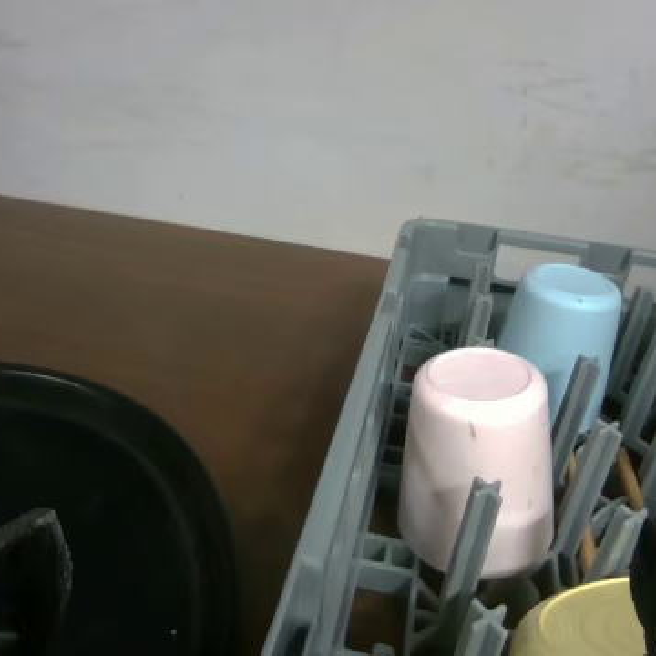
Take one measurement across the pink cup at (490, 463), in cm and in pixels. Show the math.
True span: about 6.3 cm
Opposite edges: (403, 463), (549, 463)
Span in pixels = 549 - 403 = 146 px
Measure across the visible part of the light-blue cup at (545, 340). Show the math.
True span: about 6.3 cm
Opposite edges: (501, 332), (612, 354)
Span in pixels = sqrt((612 - 501)^2 + (354 - 332)^2) = 113 px
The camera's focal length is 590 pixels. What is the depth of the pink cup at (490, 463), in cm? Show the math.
Distance from the camera = focal length * true span / span in pixels = 590 * 6.3 / 146 = 25.5 cm
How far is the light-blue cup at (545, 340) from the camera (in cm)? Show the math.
Distance from the camera = focal length * true span / span in pixels = 590 * 6.3 / 113 = 32.9 cm
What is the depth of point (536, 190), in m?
0.57
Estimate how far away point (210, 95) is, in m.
0.60
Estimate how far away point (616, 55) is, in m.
0.50
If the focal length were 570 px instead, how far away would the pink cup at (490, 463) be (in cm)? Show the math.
Distance from the camera = focal length * true span / span in pixels = 570 * 6.3 / 146 = 24.6 cm
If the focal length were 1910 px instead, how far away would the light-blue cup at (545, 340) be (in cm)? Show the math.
Distance from the camera = focal length * true span / span in pixels = 1910 * 6.3 / 113 = 106.5 cm
